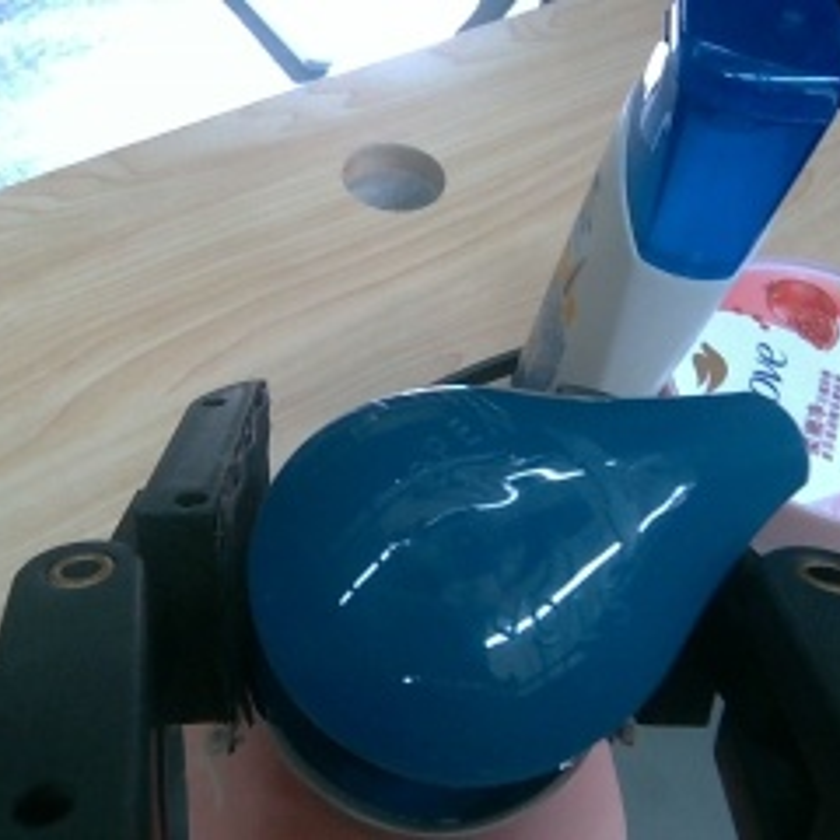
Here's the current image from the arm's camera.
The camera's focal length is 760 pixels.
the glossy blue teardrop cap seen at (502,533), width
Roughly is fine.
About 5 cm
